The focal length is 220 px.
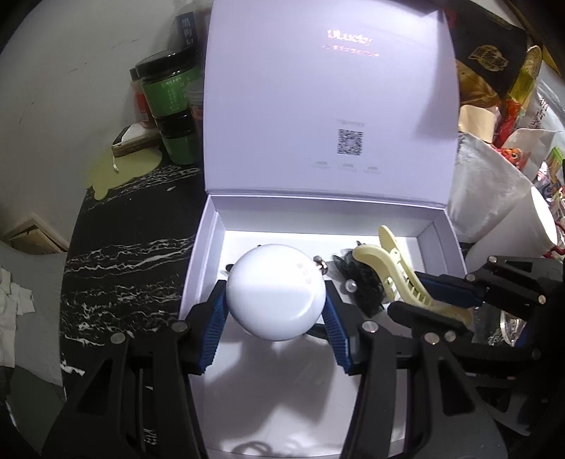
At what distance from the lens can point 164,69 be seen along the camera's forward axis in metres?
0.16

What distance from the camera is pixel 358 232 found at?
0.21 m

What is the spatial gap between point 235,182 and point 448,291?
0.574 ft

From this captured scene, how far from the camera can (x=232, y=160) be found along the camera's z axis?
0.16 m

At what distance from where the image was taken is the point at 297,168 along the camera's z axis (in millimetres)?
159

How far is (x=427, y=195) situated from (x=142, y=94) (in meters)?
0.38

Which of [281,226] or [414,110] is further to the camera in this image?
[281,226]

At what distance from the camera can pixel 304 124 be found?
0.14m

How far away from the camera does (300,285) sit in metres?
0.10

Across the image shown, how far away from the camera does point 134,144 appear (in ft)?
0.95

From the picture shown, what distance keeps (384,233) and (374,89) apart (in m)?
0.11

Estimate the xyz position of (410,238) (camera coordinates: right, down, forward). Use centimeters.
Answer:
(15.0, 1.4, 20.8)

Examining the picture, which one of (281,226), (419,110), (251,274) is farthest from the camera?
(281,226)

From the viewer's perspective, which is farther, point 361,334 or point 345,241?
point 345,241

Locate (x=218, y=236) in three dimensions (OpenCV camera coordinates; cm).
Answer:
(-5.2, 0.9, 19.4)

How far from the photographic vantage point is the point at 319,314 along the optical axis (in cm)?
9.5

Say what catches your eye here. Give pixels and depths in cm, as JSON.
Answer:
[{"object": "white box", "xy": [211, 226], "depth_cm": 17.8}, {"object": "dark marble counter", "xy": [116, 254], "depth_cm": 20.5}, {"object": "white round case", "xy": [275, 293], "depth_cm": 9.3}]

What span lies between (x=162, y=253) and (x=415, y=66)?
0.990 ft
